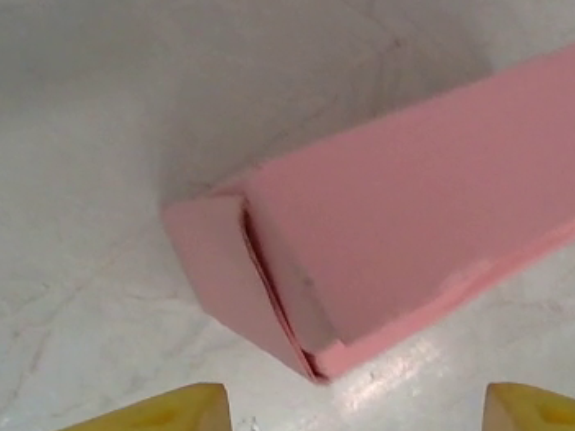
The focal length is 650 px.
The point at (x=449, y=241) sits 12.5 centimeters from the camera.
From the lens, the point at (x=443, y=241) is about 12.5 centimeters away.
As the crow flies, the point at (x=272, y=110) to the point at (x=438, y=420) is 14.4 centimeters.
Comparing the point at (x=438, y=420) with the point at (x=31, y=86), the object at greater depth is the point at (x=438, y=420).
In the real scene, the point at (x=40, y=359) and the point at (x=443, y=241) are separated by 14.7 centimeters, point to point.
